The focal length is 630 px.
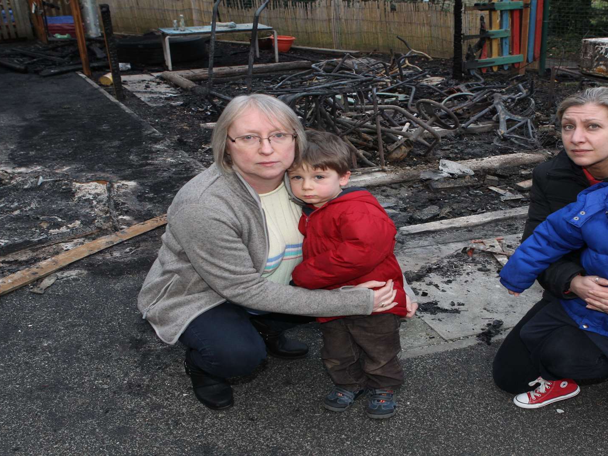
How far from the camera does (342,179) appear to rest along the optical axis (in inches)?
99.9

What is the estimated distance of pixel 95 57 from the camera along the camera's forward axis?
1360cm

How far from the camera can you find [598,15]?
42.4 feet

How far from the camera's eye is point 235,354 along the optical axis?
251cm

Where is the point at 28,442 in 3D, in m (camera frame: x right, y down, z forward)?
(-1.09, 0.85, 2.57)

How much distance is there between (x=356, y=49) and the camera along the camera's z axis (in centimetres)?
1470

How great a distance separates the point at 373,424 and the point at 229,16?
16346mm

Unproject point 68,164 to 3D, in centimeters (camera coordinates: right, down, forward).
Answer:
(-226, -61, 621)

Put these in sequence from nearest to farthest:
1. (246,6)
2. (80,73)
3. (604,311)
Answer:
(604,311) < (80,73) < (246,6)

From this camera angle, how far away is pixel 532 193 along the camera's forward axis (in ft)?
9.35

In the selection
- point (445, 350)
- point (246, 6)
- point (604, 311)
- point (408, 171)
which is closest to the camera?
point (604, 311)

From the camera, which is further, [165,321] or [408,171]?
[408,171]

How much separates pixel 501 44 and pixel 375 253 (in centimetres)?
972

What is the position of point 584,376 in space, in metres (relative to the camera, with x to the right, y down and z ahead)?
(1.13, 0.60, 2.49)

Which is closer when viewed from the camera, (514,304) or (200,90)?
(514,304)

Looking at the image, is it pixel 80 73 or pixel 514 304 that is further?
pixel 80 73

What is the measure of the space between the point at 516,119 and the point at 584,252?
17.0 ft

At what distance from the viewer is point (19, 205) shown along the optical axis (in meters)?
5.06

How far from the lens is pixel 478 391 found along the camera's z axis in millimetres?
2785

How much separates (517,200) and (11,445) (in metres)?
4.15

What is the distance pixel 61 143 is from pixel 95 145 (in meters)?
0.37

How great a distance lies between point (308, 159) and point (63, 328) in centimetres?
176

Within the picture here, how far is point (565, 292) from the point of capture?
2.46 meters
